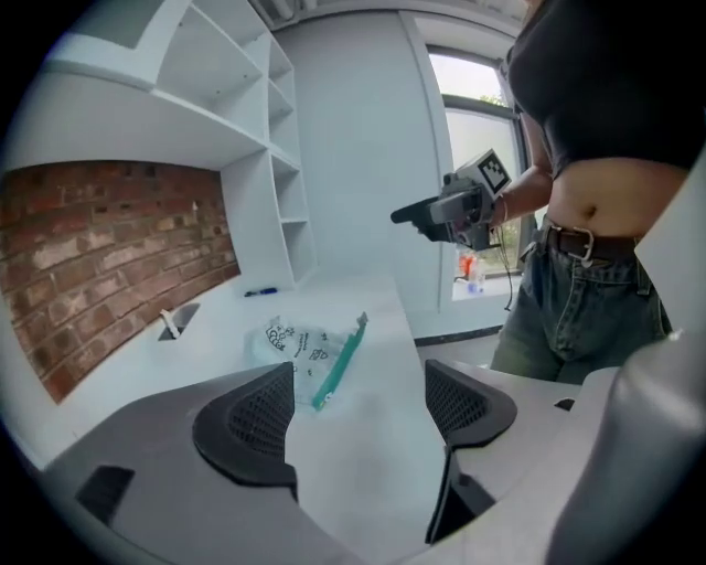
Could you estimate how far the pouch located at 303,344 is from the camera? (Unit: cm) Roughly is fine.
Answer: 27 cm
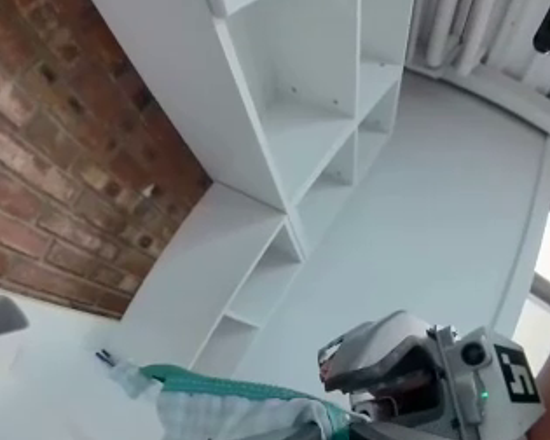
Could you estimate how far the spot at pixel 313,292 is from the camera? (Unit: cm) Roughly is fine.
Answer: 94 cm
